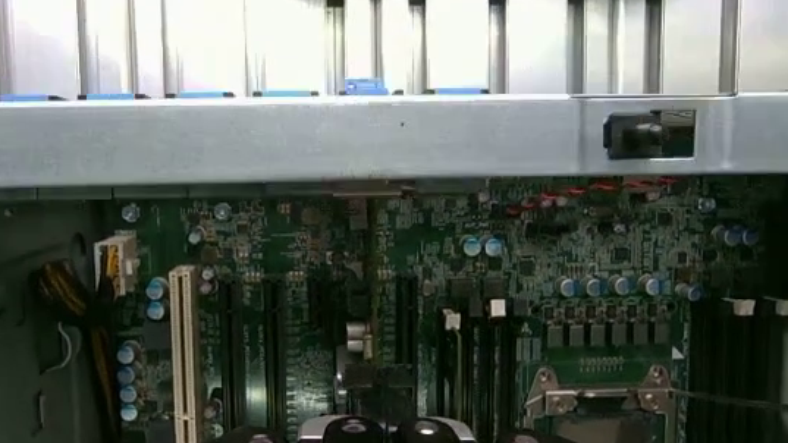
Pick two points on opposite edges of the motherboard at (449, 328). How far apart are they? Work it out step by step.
True span ≈ 27.3 cm
Opposite edges: (116, 328), (688, 328)
Apparent span = 688 − 116 = 572 px
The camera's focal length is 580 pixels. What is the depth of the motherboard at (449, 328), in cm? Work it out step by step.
Distance from the camera = focal length × true span / apparent span = 580 × 27.3 / 572 = 27.7 cm
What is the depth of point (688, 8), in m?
0.287
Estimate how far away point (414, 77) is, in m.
0.284
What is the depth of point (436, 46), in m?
0.283
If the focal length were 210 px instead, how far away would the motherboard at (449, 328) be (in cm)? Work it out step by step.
Distance from the camera = focal length × true span / apparent span = 210 × 27.3 / 572 = 10.0 cm
